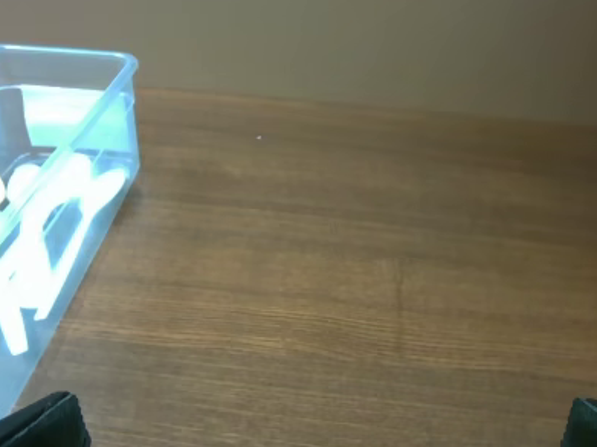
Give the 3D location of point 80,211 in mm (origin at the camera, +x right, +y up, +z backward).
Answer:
(-139, 8, -325)

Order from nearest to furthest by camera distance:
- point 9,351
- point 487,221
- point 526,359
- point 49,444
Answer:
point 49,444 → point 9,351 → point 526,359 → point 487,221

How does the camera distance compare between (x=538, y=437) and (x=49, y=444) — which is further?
(x=538, y=437)

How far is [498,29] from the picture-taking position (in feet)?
1.800

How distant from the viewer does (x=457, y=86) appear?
592 mm

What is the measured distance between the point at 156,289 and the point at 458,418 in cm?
20.9

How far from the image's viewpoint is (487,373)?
296 mm

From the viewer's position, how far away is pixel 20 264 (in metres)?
0.256

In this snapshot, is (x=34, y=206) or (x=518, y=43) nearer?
(x=34, y=206)

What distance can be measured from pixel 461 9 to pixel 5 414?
1.795ft

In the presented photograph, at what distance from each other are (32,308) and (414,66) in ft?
1.562

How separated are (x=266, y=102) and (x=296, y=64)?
5.7 cm

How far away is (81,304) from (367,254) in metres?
0.203

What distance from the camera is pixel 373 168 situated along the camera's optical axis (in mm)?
490

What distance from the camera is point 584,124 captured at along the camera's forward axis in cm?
60.8

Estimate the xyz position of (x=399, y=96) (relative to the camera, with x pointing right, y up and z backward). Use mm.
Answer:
(125, 155, -606)

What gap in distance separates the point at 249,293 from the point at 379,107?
13.97 inches

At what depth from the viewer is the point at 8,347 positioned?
252 millimetres

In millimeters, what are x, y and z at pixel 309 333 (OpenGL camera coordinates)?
(7, -70, -315)

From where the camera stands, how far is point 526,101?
1.957ft

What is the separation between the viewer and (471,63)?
0.575 metres

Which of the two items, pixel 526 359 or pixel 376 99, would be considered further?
pixel 376 99

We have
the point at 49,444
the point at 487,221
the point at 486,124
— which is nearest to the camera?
the point at 49,444
